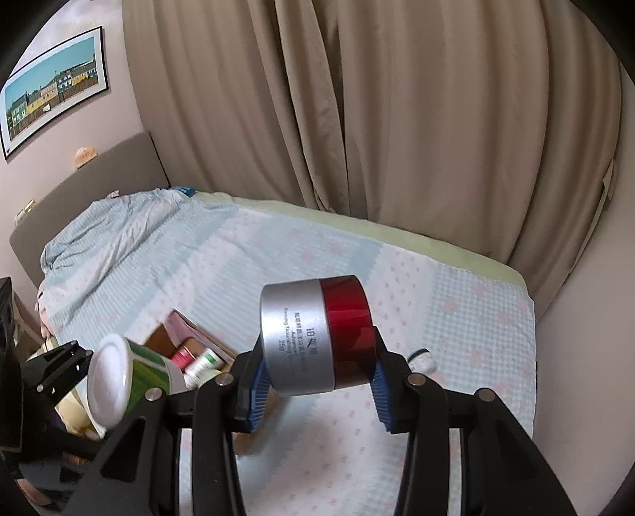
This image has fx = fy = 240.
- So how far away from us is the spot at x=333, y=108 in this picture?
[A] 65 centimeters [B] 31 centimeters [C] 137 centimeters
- A
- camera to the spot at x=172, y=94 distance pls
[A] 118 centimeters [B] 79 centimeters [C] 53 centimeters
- B
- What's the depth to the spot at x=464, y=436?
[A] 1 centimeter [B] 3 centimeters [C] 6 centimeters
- C
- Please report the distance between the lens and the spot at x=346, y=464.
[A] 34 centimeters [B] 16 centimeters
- A
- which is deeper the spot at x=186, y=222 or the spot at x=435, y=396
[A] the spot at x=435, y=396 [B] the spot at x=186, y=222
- B
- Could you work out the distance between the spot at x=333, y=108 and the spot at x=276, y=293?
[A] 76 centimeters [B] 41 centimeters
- A
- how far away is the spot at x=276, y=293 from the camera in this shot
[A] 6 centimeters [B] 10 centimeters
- B
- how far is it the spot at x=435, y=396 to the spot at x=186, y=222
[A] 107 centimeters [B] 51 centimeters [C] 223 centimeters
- A
